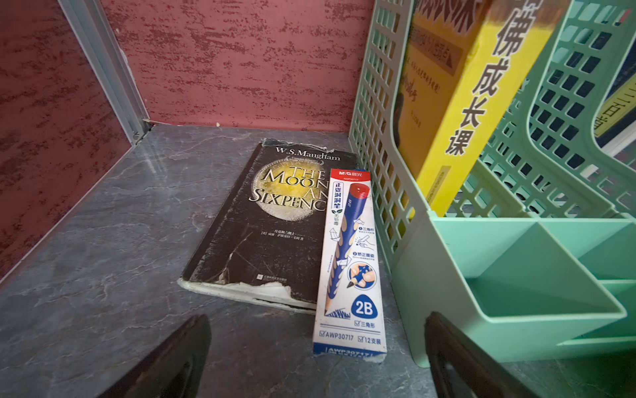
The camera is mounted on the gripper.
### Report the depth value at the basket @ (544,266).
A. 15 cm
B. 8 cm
A

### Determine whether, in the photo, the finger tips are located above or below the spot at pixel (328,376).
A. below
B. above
B

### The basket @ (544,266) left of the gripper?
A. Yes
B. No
B

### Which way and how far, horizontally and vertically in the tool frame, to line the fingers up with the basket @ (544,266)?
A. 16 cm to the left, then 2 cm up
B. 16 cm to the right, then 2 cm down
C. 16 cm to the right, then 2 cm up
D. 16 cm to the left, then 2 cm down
B

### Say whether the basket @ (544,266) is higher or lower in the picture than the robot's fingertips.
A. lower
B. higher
B

